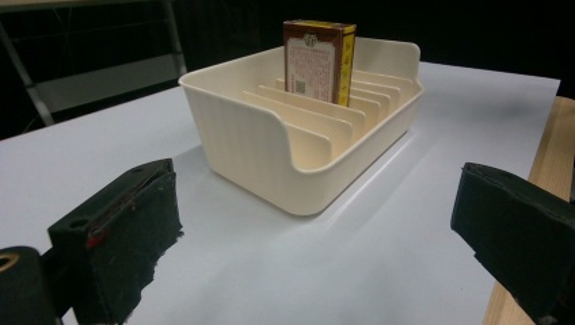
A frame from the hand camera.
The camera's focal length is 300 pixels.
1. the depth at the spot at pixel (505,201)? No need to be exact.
7 centimetres
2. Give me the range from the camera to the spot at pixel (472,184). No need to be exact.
8 centimetres
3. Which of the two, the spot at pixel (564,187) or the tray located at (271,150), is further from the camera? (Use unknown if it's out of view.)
the spot at pixel (564,187)
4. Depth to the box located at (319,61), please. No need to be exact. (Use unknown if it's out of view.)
27 centimetres
